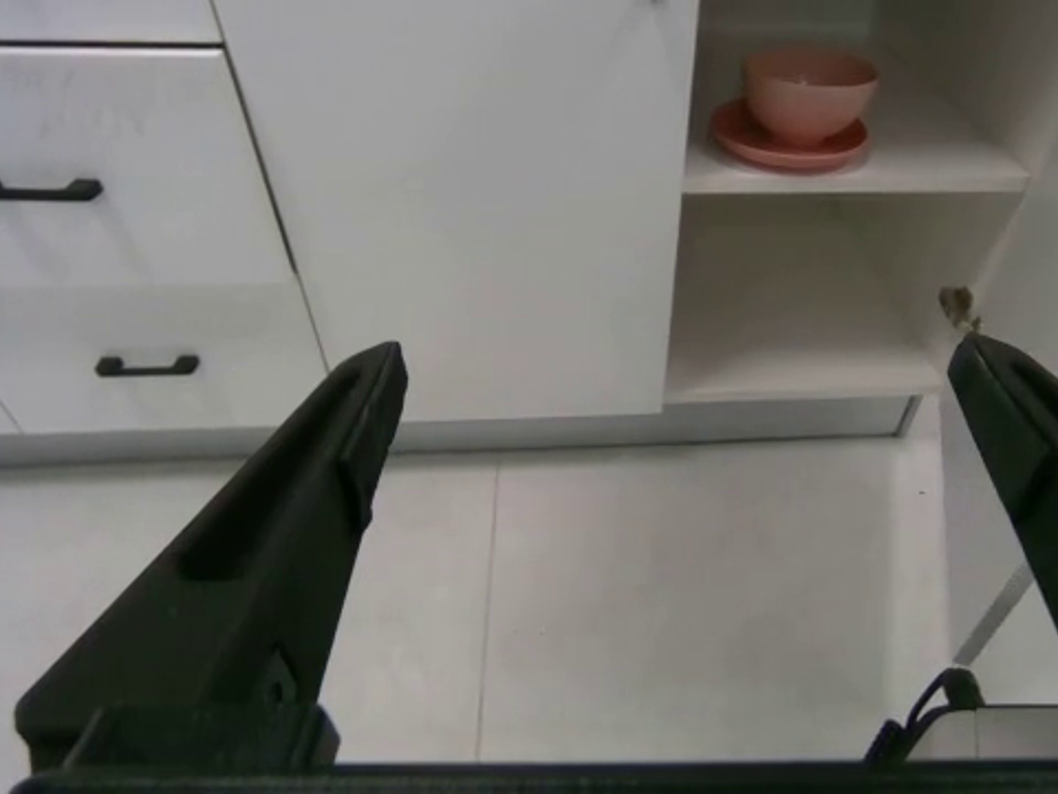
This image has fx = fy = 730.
Q: Check whether the pink bowl at [790, 102] measures more than 7 cm from side to side. Yes or no?
A: yes
Q: What is the Euclidean distance between the pink plate at [739, 133] and the pink bowl at [790, 102], in centimetres?
A: Close to 6.1 cm.
